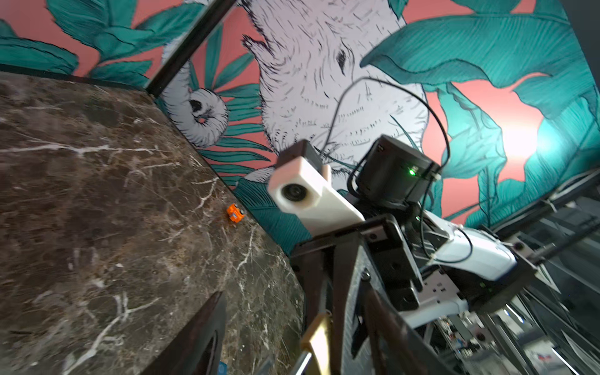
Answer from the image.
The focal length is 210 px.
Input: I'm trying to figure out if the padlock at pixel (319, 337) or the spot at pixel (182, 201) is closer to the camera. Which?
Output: The nearer one is the padlock at pixel (319, 337).
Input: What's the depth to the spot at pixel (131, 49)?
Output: That's 507 mm.
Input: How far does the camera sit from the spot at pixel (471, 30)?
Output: Its depth is about 540 mm.
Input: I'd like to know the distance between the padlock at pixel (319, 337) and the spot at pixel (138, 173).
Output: 439 mm or so.
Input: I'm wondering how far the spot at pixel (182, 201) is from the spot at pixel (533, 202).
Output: Just about 1002 mm.
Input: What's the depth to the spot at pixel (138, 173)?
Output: It's about 407 mm away.
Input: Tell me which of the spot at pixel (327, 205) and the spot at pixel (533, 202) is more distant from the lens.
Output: That's the spot at pixel (533, 202).
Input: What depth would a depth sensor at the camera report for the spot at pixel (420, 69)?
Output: Approximately 578 mm.
